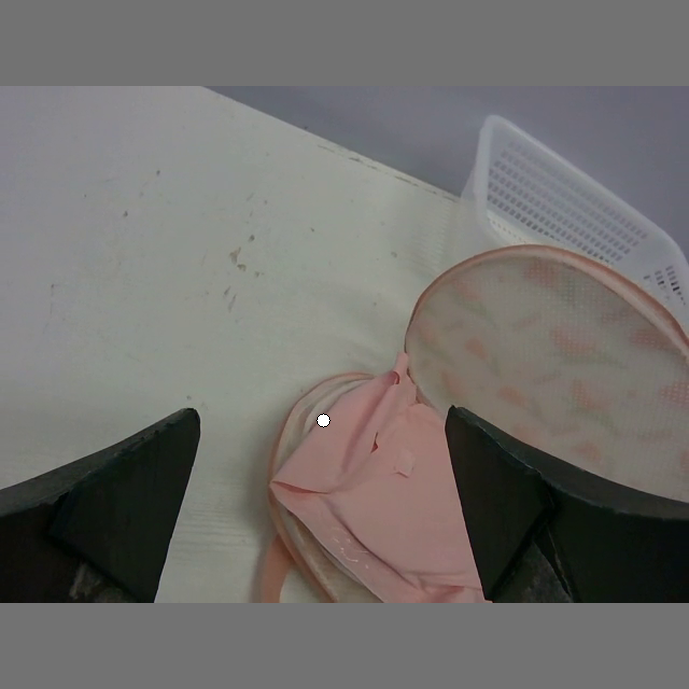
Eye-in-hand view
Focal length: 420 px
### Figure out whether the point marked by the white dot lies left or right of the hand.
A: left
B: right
A

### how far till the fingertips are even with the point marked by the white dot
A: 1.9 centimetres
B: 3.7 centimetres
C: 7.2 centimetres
C

